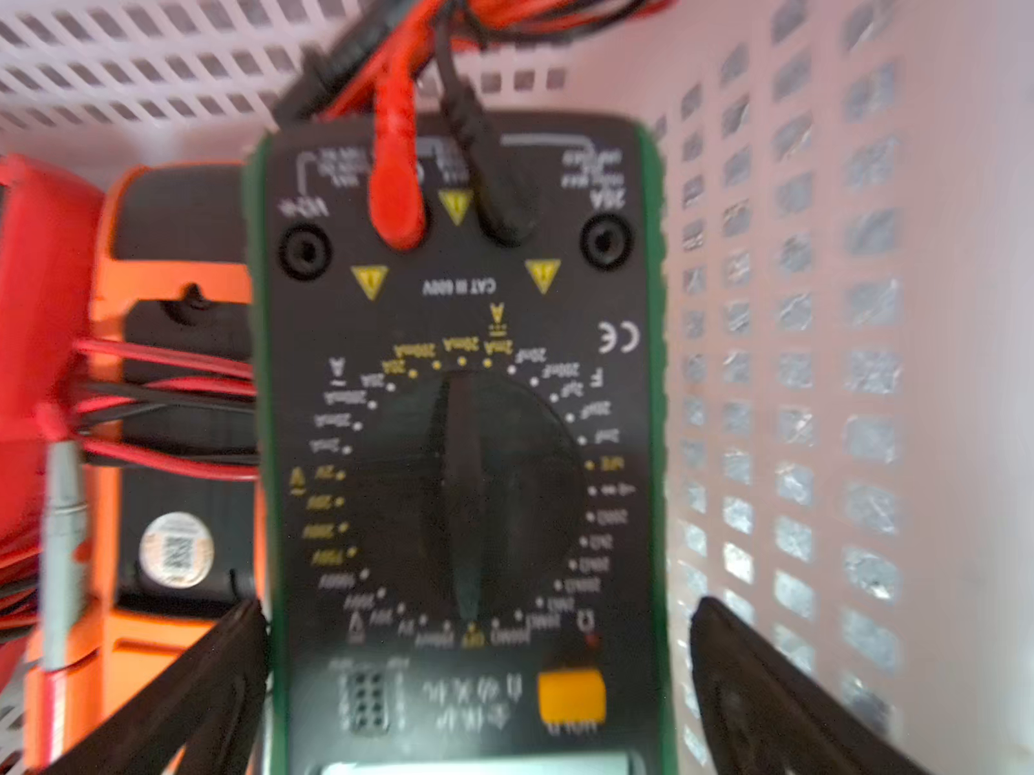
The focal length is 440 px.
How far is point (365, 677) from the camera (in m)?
0.085
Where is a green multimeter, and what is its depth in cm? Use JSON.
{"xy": [461, 367], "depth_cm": 8.1}
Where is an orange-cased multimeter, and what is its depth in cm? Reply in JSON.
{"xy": [176, 528], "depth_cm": 11.8}
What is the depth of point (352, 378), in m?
0.082
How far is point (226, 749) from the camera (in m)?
0.083
